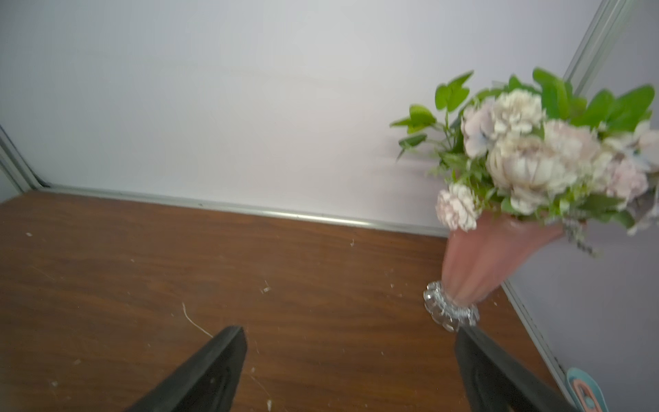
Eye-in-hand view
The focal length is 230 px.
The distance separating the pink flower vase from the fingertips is 0.302m.
